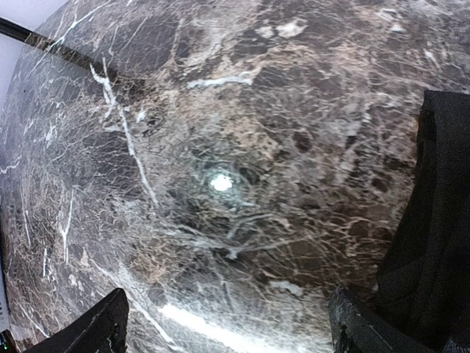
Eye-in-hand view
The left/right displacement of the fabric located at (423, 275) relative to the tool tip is 3 in to the right.
